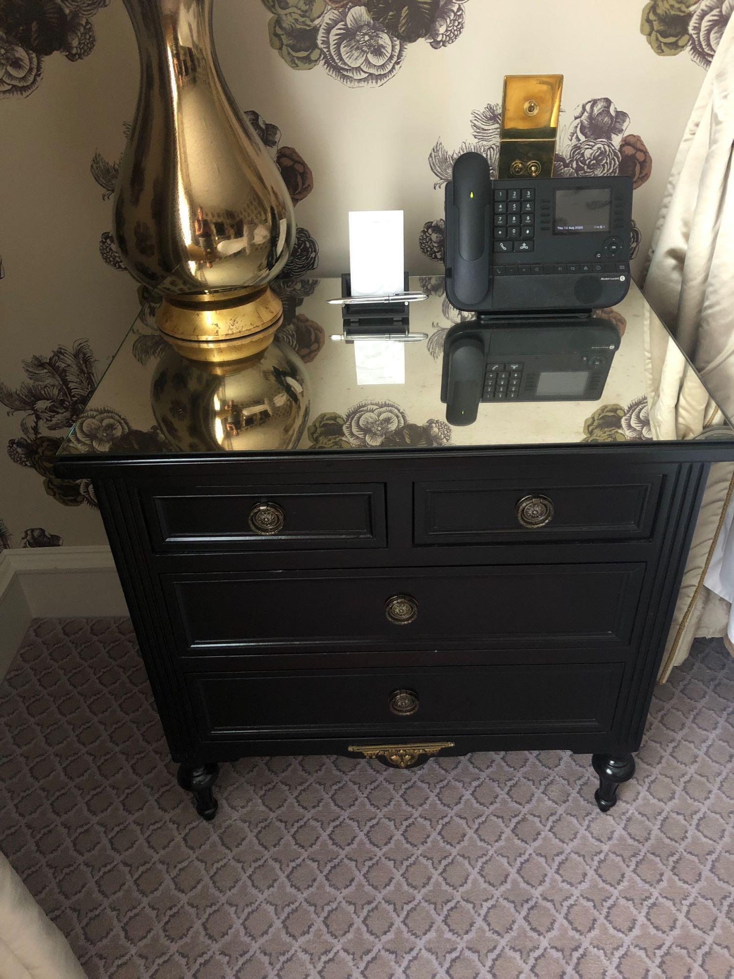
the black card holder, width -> roughly 0.10 metres
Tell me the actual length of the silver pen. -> roughly 0.13 metres
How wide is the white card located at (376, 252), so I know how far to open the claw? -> roughly 0.07 metres
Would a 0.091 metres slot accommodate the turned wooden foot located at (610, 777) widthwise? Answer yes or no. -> yes
